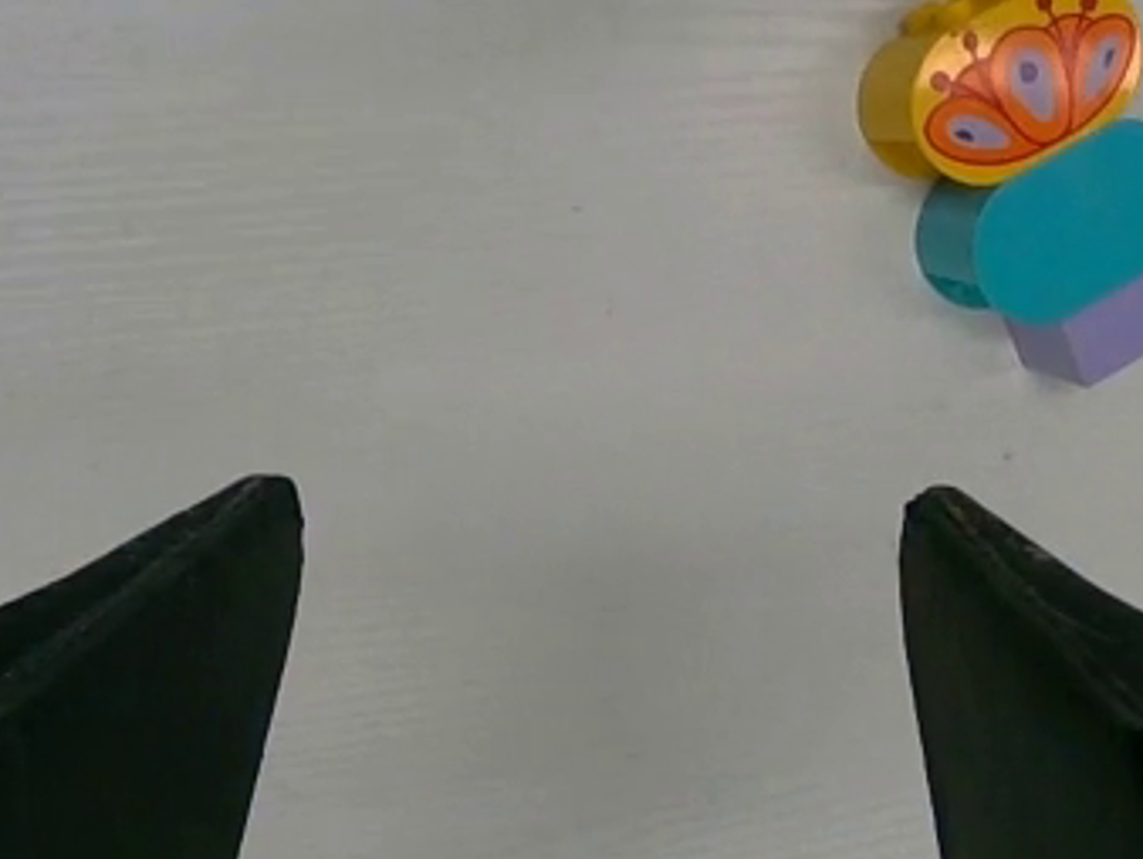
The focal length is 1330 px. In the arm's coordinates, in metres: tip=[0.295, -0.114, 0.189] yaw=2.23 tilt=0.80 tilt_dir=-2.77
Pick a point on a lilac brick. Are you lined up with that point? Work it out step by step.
Lilac brick: at (1100, 339)
Where the gripper would land if lowered vertically: (414, 345)
Gap right in the picture ≈ 0.163 m
Gap up in the picture ≈ 0.001 m
Picture right, in the arm's axes = (cos(yaw), sin(yaw)) = (cos(2.23), sin(2.23)) = (-0.612, 0.790)
Picture up, in the arm's axes = (-sin(yaw), cos(yaw)) = (-0.790, -0.612)
Move = gap right * picture right + gap up * picture up = 0.163 * (-0.612, 0.790) + 0.001 * (-0.790, -0.612) = (-0.101, 0.128) m
New position = tip + move = (0.295, -0.114) + (-0.101, 0.128) = (0.194, 0.014) m
Distance to move = sqrt((-0.101)^2 + 0.128^2) = 0.163 m
Lined up (within 0.02 m)? 0.163 >= 0.02, so no
